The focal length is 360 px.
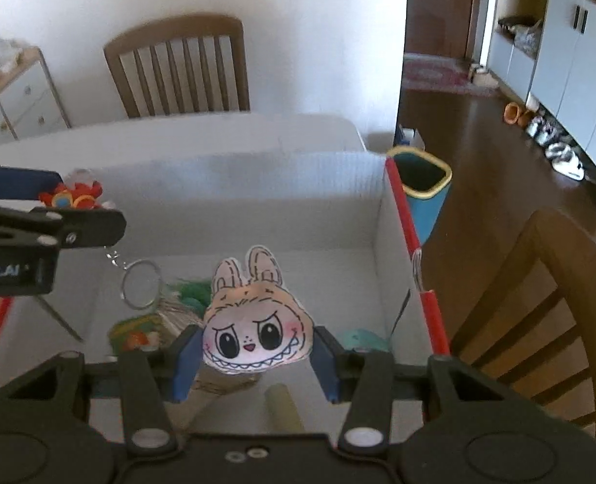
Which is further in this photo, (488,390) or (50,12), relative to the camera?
(50,12)

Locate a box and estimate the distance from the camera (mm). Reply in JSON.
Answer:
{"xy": [331, 202], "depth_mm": 302}

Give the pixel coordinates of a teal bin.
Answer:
(421, 190)

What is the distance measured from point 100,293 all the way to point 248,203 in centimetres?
17.3

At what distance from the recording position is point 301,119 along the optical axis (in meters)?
0.507

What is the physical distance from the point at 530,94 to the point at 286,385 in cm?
252.5

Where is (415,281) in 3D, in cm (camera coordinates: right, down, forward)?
(7.0, 2.3, 20.6)

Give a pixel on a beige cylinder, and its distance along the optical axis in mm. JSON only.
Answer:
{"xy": [283, 409], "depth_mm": 228}

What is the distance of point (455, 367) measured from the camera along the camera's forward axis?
0.085 m

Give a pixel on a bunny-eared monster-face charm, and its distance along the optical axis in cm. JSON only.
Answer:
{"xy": [254, 331], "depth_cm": 13.3}

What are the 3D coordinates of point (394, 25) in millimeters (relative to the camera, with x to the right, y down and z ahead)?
(335, -709, 1014)

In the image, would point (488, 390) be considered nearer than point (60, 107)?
Yes

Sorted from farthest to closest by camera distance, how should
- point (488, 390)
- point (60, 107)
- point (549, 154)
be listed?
point (549, 154) > point (60, 107) > point (488, 390)

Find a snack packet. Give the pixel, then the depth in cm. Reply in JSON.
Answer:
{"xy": [133, 333], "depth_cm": 24.6}

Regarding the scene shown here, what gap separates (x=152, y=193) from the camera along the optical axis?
28.9cm

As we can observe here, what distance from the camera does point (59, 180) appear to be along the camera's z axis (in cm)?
18.3

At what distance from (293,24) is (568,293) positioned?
3.505 ft

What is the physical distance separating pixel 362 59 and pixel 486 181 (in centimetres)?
90.1

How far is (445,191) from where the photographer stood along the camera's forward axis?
1.131 m

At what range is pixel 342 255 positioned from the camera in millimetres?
340

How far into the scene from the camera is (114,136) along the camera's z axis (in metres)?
0.510

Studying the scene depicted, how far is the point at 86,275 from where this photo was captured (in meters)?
0.299
